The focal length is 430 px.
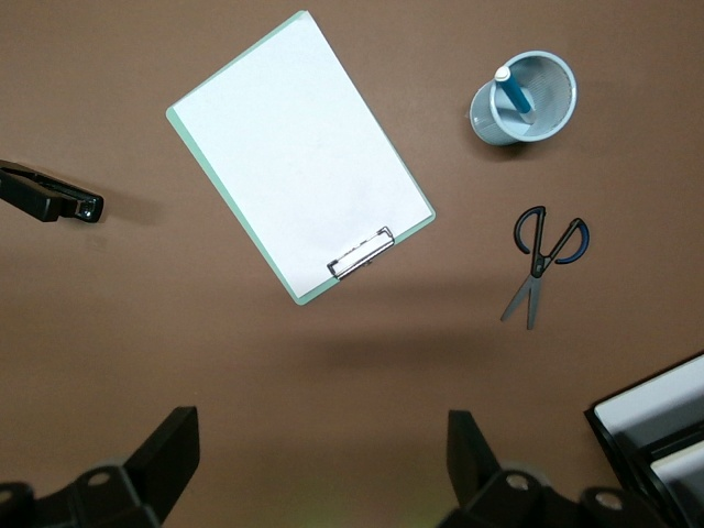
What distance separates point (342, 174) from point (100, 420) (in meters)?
0.503

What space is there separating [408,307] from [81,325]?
46.1 cm

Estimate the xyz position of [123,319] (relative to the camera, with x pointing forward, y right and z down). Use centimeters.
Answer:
(59.5, -32.5, 7.6)

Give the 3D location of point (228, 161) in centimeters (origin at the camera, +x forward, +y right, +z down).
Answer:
(55.4, -16.5, -13.7)

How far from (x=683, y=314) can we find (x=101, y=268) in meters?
0.791

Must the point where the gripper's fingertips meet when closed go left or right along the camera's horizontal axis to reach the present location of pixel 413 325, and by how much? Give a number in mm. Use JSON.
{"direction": "right", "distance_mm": 90}

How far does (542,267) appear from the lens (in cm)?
55.7

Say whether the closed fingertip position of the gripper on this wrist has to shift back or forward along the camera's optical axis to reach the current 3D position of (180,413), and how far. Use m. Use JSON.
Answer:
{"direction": "back", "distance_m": 0.022}

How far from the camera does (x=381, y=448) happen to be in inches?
24.00

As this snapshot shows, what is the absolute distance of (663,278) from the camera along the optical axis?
0.556m

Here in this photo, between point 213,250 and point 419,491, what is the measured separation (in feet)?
1.488

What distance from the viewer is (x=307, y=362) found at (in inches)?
23.37

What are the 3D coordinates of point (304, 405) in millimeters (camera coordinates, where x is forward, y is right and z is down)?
(604, -72, 198)

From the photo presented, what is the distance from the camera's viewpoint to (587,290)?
56.2 centimetres

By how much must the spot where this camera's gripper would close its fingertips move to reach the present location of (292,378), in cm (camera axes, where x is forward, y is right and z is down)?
(43.5, -7.7, 9.9)

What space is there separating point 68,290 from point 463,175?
563 millimetres

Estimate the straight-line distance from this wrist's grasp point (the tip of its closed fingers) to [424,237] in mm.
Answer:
421

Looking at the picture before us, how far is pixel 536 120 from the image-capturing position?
0.510 meters

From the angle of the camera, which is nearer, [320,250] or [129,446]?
[320,250]

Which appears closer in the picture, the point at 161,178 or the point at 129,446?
the point at 161,178

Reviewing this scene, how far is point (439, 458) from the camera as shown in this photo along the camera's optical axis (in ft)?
1.996

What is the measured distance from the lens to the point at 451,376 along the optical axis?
58.8 centimetres

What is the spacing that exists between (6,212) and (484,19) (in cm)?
67.9

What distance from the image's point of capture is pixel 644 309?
56.3 centimetres

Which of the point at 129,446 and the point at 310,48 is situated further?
the point at 129,446
